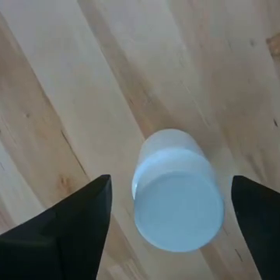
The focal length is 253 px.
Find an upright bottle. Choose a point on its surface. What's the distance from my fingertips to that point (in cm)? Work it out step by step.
Where the fingertips would meet: pixel (173, 186), depth ≈ 11.0 cm
Upright bottle: pixel (176, 203), depth ≈ 9.9 cm
Ahead = object depth − fingertip depth = 9.9 − 11.0 = -1.1 cm
Right of the fingertips ≈ 0.0 cm
Down from the fingertips ≈ 0.5 cm
Straight-line distance = √(ahead² + right² + down²) = √((-1.1)² + 0.0² + 0.5²) = 1.2 cm
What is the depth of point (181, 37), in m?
0.151
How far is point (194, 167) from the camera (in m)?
0.101
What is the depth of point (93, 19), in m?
0.150
